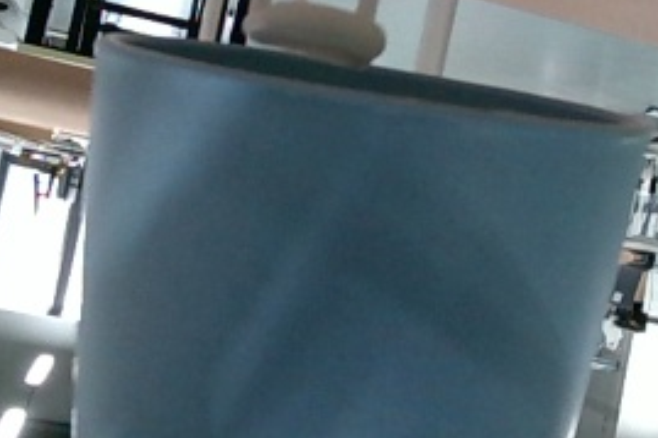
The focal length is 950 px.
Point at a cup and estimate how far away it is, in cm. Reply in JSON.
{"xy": [316, 365], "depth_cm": 10.6}
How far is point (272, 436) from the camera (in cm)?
10.9
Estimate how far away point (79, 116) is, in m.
0.180
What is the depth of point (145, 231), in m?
0.109
